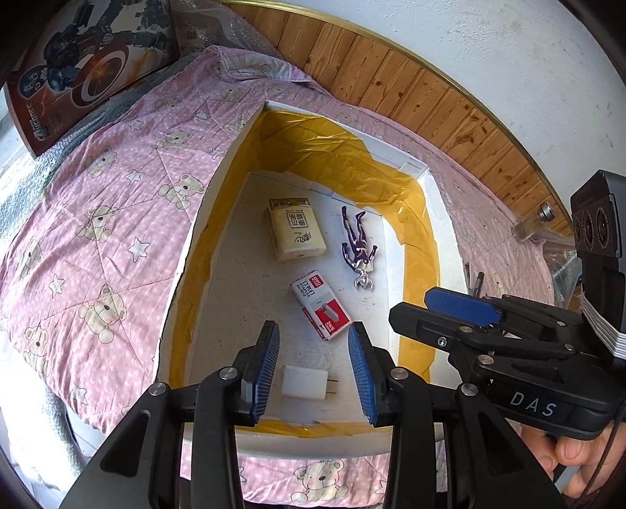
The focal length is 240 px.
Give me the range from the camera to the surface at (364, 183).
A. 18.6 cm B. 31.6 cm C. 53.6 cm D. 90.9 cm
B. 31.6 cm
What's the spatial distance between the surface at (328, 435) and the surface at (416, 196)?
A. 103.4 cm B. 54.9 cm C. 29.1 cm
C. 29.1 cm
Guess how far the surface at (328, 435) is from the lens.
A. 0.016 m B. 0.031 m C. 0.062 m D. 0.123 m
D. 0.123 m
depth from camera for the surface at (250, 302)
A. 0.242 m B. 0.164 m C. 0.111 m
A. 0.242 m
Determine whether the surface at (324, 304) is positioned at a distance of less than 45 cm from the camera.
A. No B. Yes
B. Yes
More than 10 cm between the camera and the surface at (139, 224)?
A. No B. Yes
B. Yes
